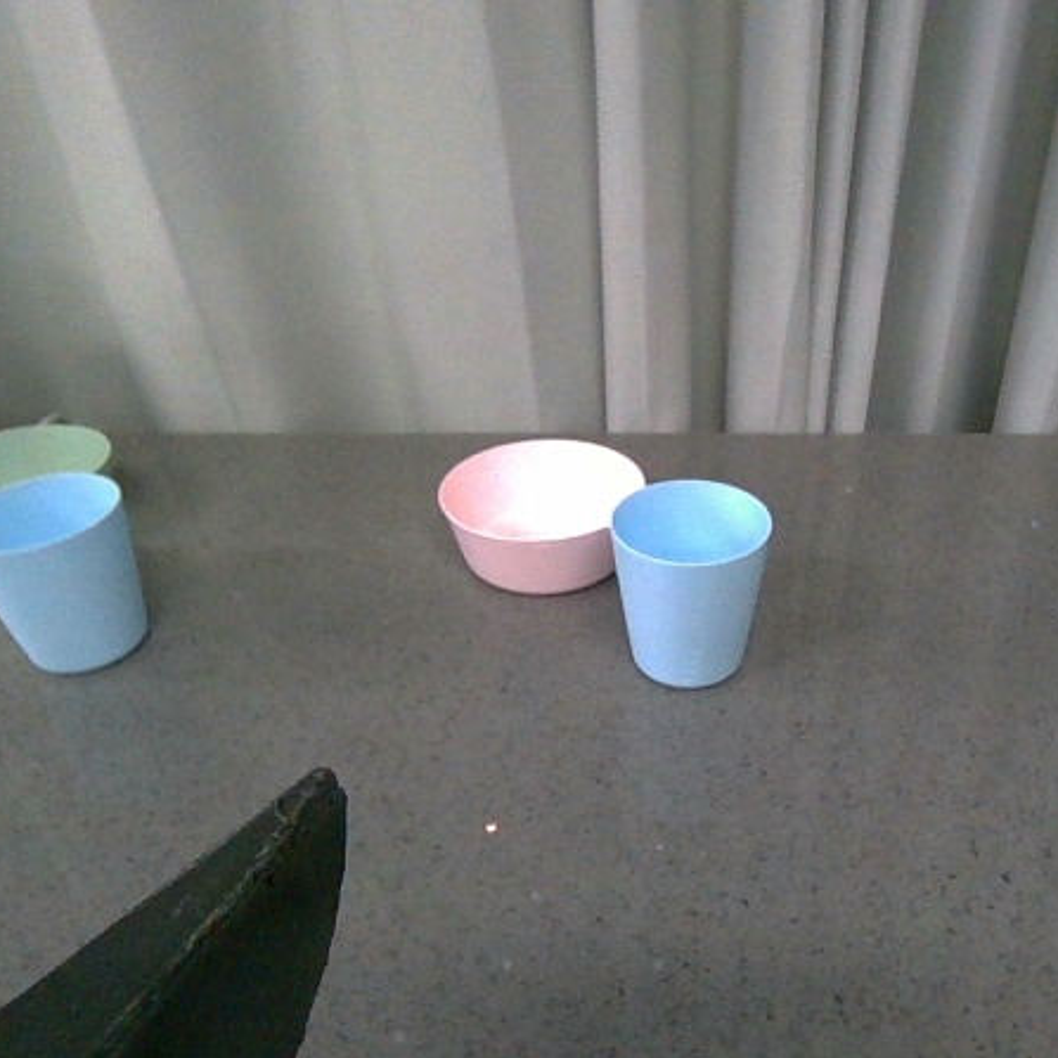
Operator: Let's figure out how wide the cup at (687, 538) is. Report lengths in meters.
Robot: 0.06 meters
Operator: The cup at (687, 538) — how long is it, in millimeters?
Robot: 103 millimeters
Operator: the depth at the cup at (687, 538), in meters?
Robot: 0.48 meters
